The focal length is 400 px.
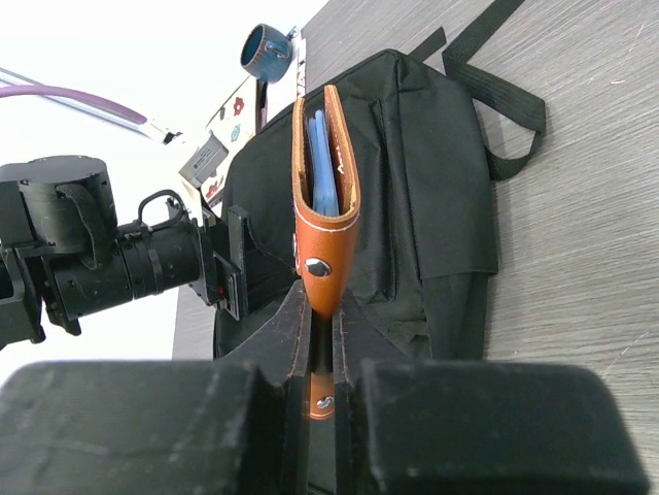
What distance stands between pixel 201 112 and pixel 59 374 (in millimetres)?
990

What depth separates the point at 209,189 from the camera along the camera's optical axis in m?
0.78

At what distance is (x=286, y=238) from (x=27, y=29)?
2.258ft

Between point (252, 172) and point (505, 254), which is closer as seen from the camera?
point (505, 254)

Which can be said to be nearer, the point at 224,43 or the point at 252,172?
the point at 252,172

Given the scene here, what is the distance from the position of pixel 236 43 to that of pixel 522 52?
1.840ft

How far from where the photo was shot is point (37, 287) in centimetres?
28.9

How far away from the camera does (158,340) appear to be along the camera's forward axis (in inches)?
33.69

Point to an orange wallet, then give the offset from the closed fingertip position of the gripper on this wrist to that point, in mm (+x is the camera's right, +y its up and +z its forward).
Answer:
[326,221], offset (2, 24, -60)

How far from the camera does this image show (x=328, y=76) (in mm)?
587

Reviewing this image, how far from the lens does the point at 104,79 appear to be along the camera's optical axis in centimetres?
82.9

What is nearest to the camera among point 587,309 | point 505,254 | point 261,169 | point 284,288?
point 587,309

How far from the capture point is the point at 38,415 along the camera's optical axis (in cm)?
3.1

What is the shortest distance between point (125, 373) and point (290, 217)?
1.314ft

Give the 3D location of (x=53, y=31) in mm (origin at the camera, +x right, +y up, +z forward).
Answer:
(-501, 388, 719)

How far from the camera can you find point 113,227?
0.30m

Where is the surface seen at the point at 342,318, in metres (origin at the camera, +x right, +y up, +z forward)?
(0.003, -0.019, 0.110)

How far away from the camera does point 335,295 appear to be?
10.9 cm
